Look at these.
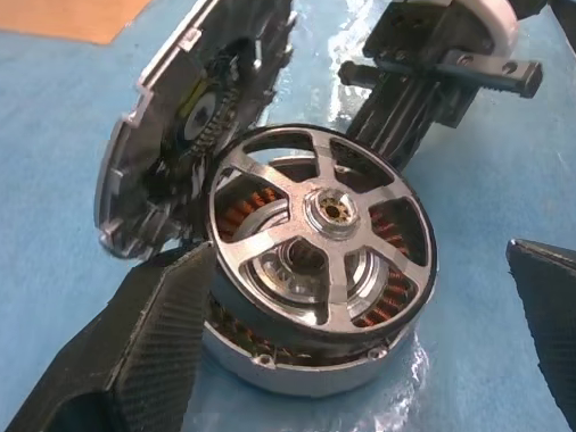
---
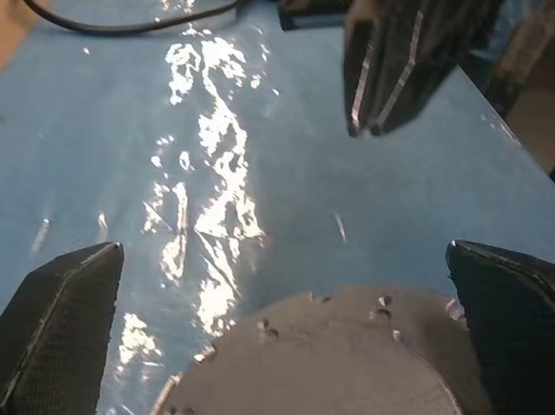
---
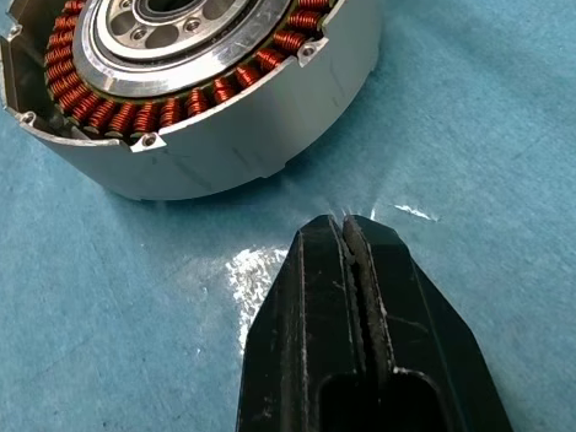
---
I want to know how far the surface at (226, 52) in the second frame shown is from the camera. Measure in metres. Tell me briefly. Approximately 0.347 meters.
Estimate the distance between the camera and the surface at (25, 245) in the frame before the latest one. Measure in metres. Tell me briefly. It's roughly 0.191 meters from the lens.
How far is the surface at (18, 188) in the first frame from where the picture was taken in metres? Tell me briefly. 0.219 meters or so.
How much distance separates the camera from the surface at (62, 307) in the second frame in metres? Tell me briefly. 0.070 meters.
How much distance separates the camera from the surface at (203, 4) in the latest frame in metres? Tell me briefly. Approximately 0.115 meters.
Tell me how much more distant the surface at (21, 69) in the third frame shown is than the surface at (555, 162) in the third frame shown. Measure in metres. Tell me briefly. 0.028 meters.
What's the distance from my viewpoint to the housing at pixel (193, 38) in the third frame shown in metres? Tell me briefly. About 0.110 meters from the camera.
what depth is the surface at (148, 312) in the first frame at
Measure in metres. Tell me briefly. Somewhere near 0.070 meters.
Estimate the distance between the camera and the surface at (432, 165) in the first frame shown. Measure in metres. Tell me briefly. Somewhere near 0.235 meters.
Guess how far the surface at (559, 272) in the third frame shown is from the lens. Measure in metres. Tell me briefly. 0.091 meters or so.
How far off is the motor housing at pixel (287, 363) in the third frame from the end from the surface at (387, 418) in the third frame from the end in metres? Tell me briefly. About 0.044 meters.
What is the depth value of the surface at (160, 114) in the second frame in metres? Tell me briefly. It's 0.278 meters away.
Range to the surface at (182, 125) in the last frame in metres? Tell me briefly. Roughly 0.091 meters from the viewpoint.
